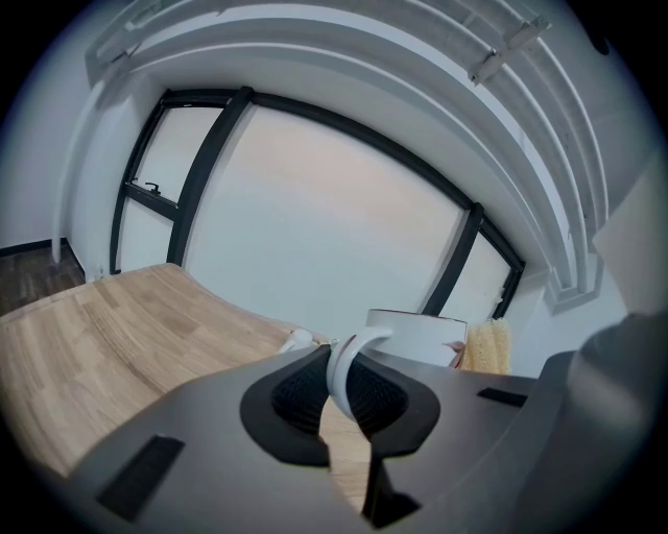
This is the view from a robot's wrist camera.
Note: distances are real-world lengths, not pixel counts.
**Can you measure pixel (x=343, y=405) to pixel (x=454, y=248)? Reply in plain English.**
Estimated: 45 inches.

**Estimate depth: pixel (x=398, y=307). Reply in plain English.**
38 inches from the camera.

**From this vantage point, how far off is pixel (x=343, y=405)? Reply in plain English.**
4 inches or so.

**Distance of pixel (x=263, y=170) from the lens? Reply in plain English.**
Depth: 30 inches.

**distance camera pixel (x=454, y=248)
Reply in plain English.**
About 35 inches from the camera.

